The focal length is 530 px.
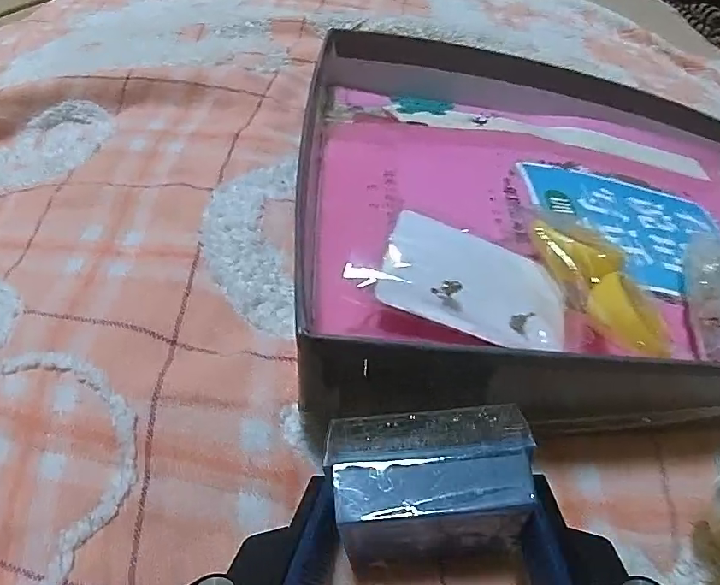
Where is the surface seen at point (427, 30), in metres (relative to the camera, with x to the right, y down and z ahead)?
(0.051, -0.225, 0.408)

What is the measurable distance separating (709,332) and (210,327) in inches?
6.90

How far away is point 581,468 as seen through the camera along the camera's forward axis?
0.446ft

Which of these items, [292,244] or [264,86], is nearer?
[292,244]

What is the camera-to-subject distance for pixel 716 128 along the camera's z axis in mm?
301

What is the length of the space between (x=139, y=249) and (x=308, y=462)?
0.341 feet

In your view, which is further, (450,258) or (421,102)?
(421,102)

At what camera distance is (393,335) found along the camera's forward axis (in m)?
0.16

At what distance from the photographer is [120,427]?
12.9cm

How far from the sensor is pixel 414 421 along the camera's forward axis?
10.9 centimetres

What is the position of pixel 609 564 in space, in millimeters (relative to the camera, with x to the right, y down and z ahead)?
(42, 46, 74)

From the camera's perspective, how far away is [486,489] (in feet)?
0.32

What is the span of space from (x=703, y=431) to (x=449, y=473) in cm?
11.1

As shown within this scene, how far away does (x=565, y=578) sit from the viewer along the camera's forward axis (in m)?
0.07

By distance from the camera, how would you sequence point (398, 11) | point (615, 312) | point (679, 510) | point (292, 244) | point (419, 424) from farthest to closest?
point (398, 11)
point (292, 244)
point (615, 312)
point (679, 510)
point (419, 424)

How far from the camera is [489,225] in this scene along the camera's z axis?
0.21m

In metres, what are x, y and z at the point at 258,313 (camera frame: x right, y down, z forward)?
(-0.033, 0.006, 0.168)

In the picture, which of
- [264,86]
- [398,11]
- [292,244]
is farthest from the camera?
[398,11]

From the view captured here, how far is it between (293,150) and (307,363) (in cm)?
14.5

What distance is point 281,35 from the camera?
0.35 m

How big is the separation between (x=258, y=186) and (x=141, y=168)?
57mm

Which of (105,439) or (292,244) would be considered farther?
(292,244)

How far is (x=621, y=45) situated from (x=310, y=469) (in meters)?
0.65
